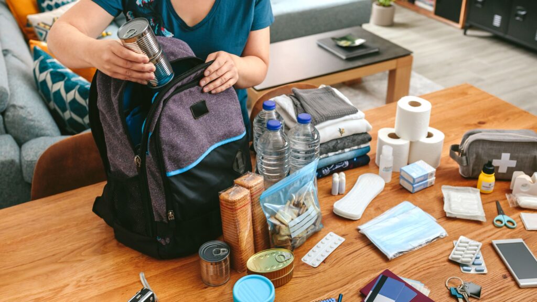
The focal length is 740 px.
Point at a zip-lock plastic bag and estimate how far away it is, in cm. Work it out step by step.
Location: (293, 209)
Edge pixels: (282, 247), (315, 159)
Span in the image = √((315 - 282)² + (247 - 159)²) = 94 px
Physical span ≈ 20.7 cm
Depth = focal length × physical span / span in the image = 740 × 20.7 / 94 = 163.0 cm
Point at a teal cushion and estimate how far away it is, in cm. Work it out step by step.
Location: (62, 92)
Edge pixels: (35, 46), (84, 130)
Span in the image = √((84 - 35)² + (130 - 46)²) = 97 px
Physical span ≈ 34.1 cm
Depth = focal length × physical span / span in the image = 740 × 34.1 / 97 = 260.1 cm
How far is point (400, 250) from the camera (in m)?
1.63
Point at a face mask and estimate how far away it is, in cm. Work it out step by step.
Location: (402, 229)
Edge pixels: (361, 233), (441, 226)
Span in the image = √((441 - 361)² + (233 - 226)²) = 80 px
Physical span ≈ 18.2 cm
Depth = focal length × physical span / span in the image = 740 × 18.2 / 80 = 168.3 cm
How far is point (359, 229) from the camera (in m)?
1.70
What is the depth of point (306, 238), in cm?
167.0
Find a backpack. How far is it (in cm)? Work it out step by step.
Location: (165, 155)
Edge pixels: (162, 257), (171, 38)
Span in the image = √((171 - 162)² + (257 - 38)²) = 219 px
Physical span ≈ 47.6 cm
Depth = focal length × physical span / span in the image = 740 × 47.6 / 219 = 160.8 cm
